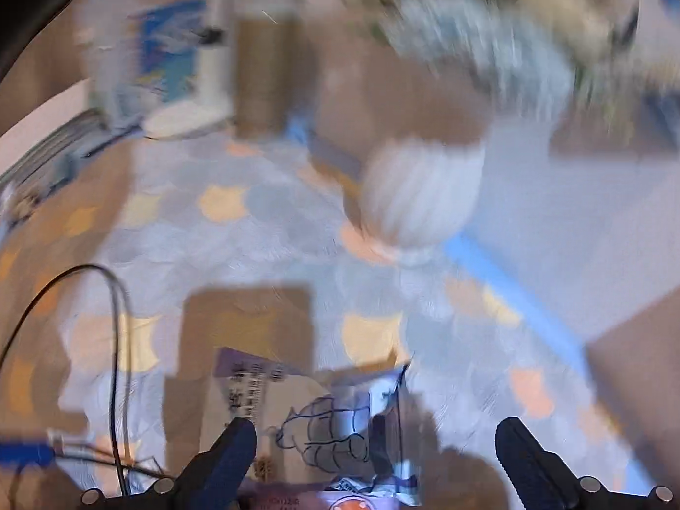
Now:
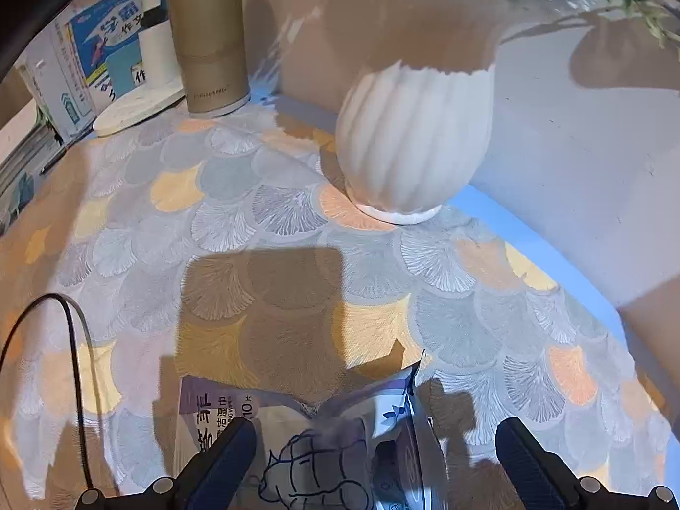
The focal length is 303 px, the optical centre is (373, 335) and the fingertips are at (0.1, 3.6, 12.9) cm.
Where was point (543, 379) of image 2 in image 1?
[504, 390]
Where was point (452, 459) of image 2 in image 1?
[426, 440]
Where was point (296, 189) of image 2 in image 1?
[323, 221]
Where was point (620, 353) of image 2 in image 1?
[578, 385]
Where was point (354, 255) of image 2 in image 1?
[364, 279]
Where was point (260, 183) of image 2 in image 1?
[295, 212]
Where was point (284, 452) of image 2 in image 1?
[306, 410]
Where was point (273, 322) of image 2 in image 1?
[298, 319]
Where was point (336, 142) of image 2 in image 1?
[360, 190]
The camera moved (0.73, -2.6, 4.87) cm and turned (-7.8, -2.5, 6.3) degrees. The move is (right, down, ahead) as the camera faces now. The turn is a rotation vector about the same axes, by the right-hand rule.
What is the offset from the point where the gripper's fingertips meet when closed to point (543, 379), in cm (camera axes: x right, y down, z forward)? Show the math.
Same point in image 1: (504, 390)
Lens distortion: significant, but it mostly cancels in the depth
With the camera's turn undone = (504, 390) rotated by (7.8, 2.5, -6.3) degrees = (521, 333)
Shift in y = 333 − 379 = -46 px
Pixels from centre = 333 − 335 = -2 px
Depth = (focal length × move down − pixels from centre × move ahead) ÷ shift = (303 × (-2.6) − (-2) × 4.87) ÷ (-46) = (-787.8 − (-9.74)) ÷ (-46) = -778.06 ÷ (-46) = 16.9 cm
Right of the camera ≈ 10.8 cm
Down from the camera ≈ 2.7 cm
Offset = (right, down, depth) − fingertips = (10.8, 2.7, 16.9) − (0.1, 3.6, 12.9) = (10.7, -0.9, 4.0) cm
If I closed now, would that point be between the fingertips? no
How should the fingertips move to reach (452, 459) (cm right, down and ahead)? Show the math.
Same point in image 1: (426, 440)
Lens distortion: small
With the camera's turn undone = (426, 440) rotated by (7.8, 2.5, -6.3) degrees = (446, 390)
Shift in y = 390 − 459 = -69 px
Pixels from centre = 390 − 335 = 55 px
Depth = (focal length × move down − pixels from centre × move ahead) ÷ shift = (303 × (-2.6) − 55 × 4.87) ÷ (-69) = (-787.8 − 267.85) ÷ (-69) = -1055.65 ÷ (-69) = 15.3 cm
Right of the camera ≈ 4.4 cm
Down from the camera ≈ 6.9 cm
Offset = (right, down, depth) − fingertips = (4.4, 6.9, 15.3) − (0.1, 3.6, 12.9) = (4.3, 3.3, 2.4) cm
If I closed now, would that point be between the fingertips? no
